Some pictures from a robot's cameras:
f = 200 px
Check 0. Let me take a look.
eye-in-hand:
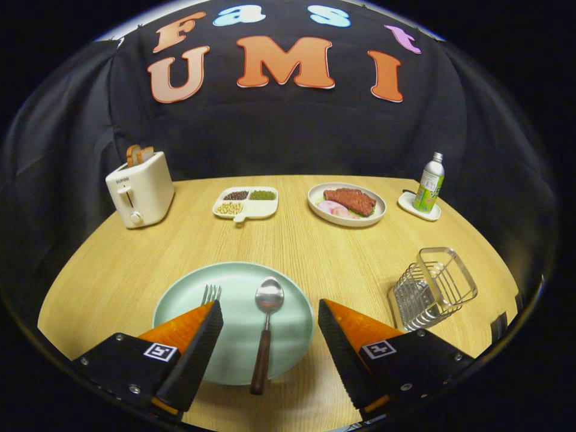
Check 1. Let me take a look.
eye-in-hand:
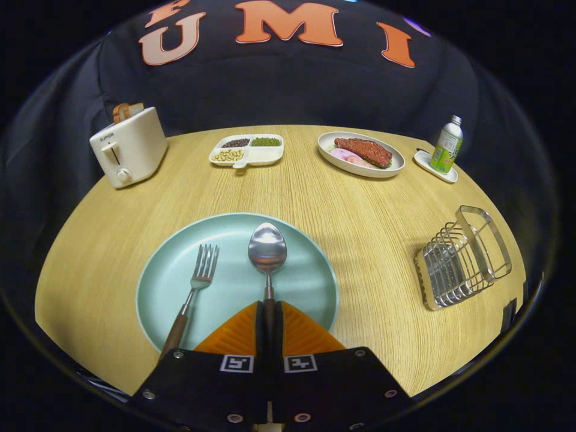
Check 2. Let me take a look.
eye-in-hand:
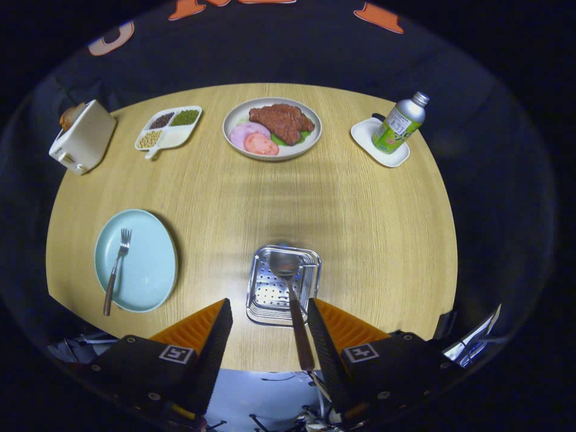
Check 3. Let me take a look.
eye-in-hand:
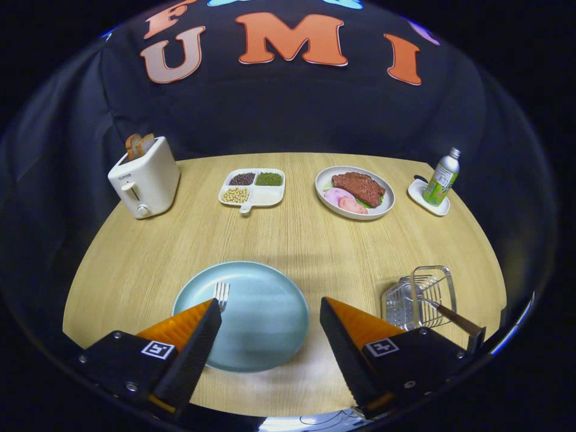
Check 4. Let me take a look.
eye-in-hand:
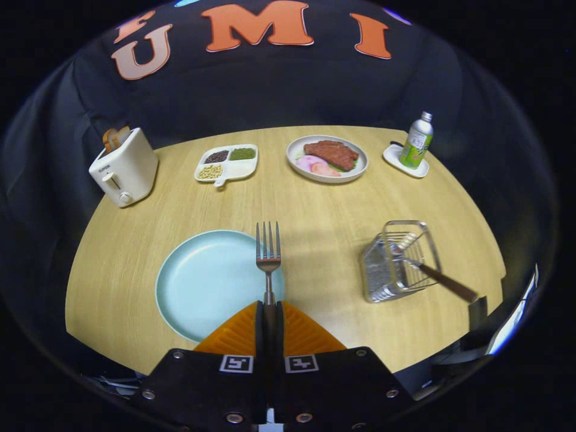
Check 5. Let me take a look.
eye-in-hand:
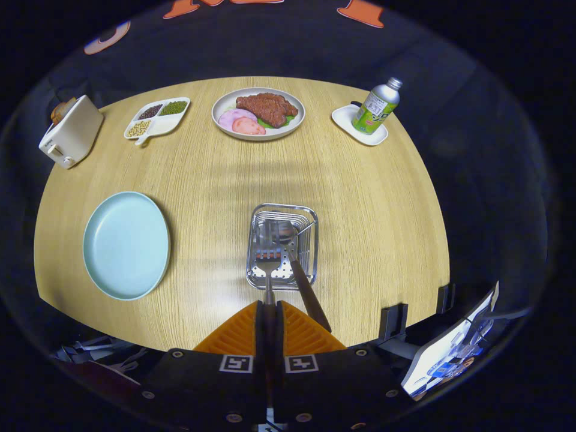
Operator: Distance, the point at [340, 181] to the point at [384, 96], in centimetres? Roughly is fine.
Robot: Just about 22 cm.
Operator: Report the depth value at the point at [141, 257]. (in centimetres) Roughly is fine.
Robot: Estimated at 25 cm.
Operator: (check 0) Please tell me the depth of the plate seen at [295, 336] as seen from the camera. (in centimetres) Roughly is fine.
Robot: It's 19 cm away.
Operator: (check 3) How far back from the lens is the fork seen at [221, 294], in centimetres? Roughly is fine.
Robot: Depth: 28 cm.
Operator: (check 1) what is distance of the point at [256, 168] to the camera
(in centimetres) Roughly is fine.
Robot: Somewhere near 37 cm.
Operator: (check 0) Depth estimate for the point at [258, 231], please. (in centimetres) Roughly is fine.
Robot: About 40 cm.
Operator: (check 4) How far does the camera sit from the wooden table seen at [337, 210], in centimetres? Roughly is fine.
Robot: I'd say 37 cm.
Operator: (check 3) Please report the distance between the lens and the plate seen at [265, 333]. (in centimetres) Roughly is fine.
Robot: That's 23 cm.
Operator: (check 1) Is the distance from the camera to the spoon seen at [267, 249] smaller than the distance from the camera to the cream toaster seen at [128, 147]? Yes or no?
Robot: Yes
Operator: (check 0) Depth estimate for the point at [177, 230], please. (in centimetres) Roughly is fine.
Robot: Its depth is about 39 cm.
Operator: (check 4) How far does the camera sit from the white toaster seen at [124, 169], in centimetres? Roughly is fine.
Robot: Roughly 32 cm.
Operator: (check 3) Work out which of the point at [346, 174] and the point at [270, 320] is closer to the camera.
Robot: Should be the point at [270, 320].
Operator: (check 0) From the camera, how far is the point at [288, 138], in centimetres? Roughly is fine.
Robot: About 70 cm.
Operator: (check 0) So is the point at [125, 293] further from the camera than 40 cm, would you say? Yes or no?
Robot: No
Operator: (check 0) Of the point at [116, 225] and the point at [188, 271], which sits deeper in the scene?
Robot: Probably the point at [116, 225].
